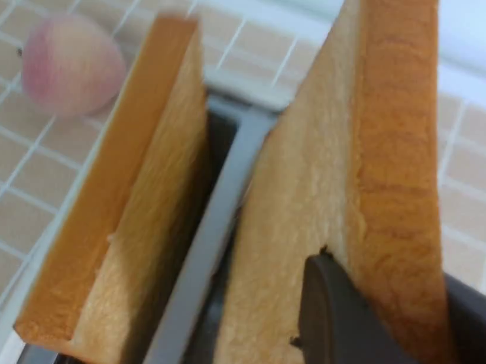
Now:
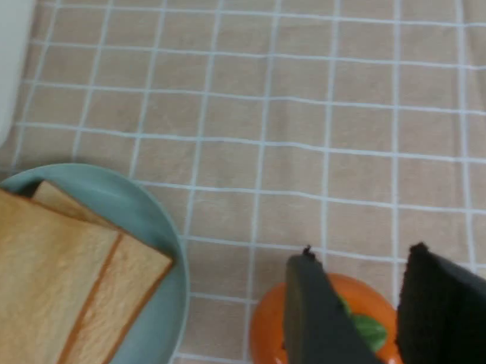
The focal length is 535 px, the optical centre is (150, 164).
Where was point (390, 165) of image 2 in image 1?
out of view
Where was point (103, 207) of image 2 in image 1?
out of view
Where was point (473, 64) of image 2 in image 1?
out of view
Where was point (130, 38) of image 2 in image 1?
out of view
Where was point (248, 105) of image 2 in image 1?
out of view
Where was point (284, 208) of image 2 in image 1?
out of view
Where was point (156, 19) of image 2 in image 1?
out of view
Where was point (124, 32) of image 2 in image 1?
out of view
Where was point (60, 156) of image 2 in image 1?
out of view
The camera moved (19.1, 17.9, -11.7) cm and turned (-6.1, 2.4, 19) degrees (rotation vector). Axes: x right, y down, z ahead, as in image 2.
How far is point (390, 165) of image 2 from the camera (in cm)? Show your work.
Same point in image 1: out of view, so can't triangulate
Estimated depth: about 39.5 cm
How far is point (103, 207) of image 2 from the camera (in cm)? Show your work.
Same point in image 1: out of view, so can't triangulate
Estimated depth: about 40.5 cm
